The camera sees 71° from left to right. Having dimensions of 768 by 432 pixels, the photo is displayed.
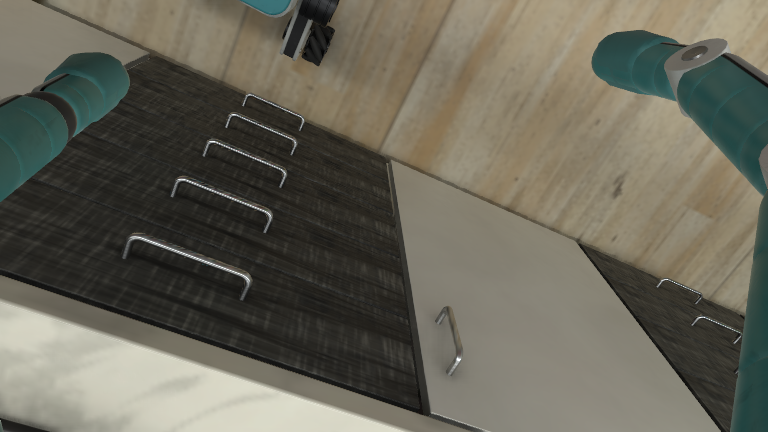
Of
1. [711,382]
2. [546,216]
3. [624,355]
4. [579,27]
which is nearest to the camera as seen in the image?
[624,355]

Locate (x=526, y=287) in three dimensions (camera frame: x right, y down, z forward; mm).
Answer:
(285, 143, 1083)

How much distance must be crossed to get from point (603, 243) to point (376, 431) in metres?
1.312

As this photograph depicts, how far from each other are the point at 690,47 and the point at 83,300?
1.878 ft

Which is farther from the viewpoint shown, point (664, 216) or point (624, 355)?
point (664, 216)

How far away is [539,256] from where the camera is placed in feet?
4.214

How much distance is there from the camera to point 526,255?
49.16 inches

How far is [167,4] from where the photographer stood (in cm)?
133.7

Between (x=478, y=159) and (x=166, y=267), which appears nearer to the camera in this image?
(x=166, y=267)

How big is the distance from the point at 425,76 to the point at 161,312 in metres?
1.049

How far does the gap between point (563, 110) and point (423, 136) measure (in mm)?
392

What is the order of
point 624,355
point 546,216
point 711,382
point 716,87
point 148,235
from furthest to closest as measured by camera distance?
point 546,216 → point 711,382 → point 624,355 → point 148,235 → point 716,87

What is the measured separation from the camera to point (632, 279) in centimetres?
147.3

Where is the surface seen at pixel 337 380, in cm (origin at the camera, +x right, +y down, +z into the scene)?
(-5.2, 18.3, 60.2)

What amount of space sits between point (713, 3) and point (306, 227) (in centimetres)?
123.6

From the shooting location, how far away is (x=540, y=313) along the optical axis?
1.005 m

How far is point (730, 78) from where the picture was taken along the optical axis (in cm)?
10.4

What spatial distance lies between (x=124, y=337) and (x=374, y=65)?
3.486 feet

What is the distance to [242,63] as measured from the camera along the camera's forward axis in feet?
4.610

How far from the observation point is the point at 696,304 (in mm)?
1549

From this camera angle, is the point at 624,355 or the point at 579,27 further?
the point at 579,27

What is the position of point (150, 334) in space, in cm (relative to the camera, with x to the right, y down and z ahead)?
(-23.1, 11.7, 53.5)

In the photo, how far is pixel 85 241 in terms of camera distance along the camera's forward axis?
611 millimetres
